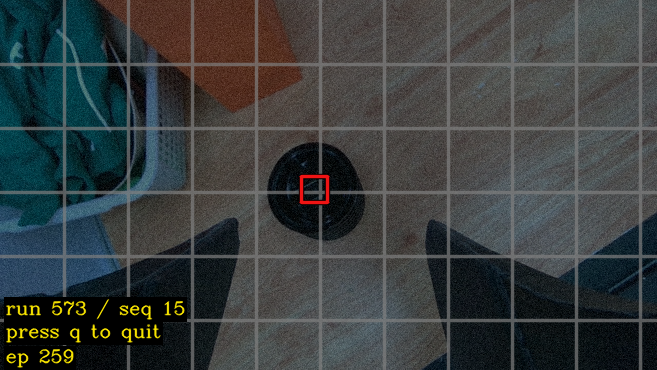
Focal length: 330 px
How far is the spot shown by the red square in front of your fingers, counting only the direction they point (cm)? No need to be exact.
approximately 13 centimetres
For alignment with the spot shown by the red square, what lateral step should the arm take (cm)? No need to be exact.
2 centimetres left
